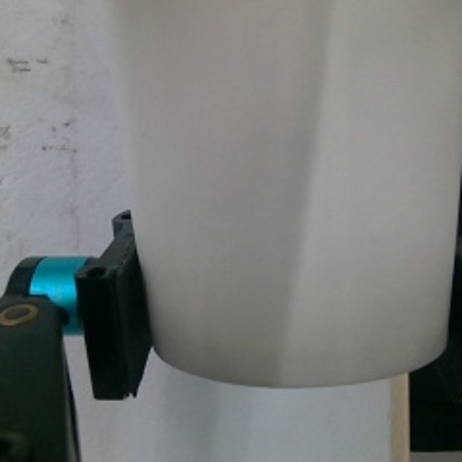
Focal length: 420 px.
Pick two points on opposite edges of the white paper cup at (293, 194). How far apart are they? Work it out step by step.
Actual size ≈ 6.0 cm
Edge pixels: (133, 194), (459, 194)
Apparent size = 459 − 133 = 326 px
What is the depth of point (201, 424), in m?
0.183
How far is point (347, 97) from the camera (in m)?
0.064
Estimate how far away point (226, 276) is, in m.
0.071
